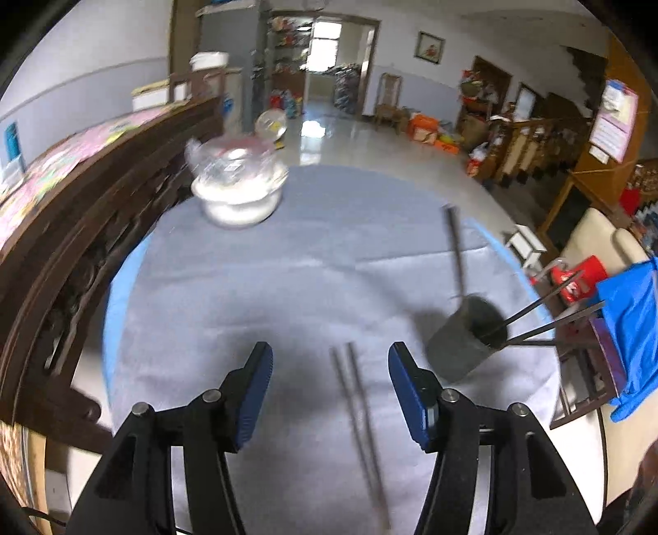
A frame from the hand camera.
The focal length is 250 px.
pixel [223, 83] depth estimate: 101 cm
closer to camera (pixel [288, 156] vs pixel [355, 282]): pixel [355, 282]
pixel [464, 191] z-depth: 237 cm
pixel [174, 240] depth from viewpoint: 41 cm
